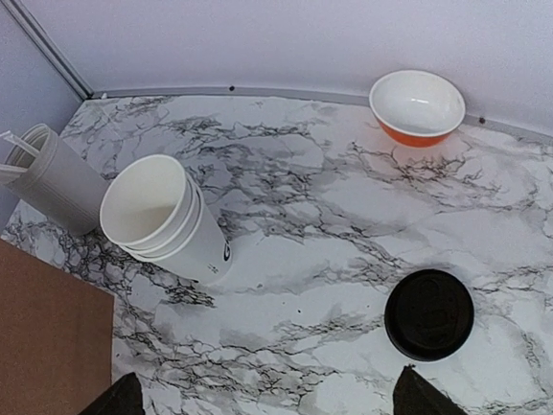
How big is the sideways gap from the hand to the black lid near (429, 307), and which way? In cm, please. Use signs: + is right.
+15
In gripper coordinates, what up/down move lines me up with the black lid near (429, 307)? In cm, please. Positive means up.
-10
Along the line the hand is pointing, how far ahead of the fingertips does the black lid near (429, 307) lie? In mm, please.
152
